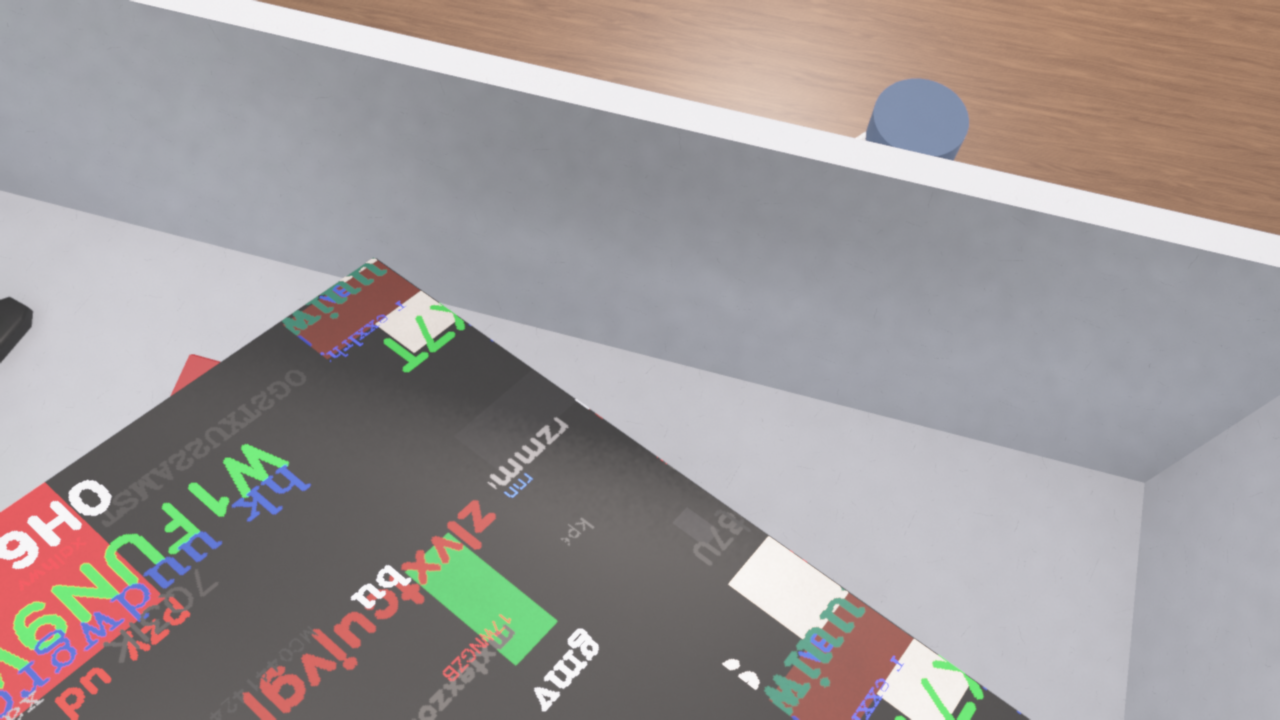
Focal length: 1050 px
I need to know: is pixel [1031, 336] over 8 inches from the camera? yes
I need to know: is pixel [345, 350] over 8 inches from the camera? yes
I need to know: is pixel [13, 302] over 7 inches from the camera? yes
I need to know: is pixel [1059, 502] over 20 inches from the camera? no
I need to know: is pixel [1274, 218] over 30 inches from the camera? yes
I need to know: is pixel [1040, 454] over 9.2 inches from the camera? yes
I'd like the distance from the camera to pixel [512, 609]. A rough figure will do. ~11 inches
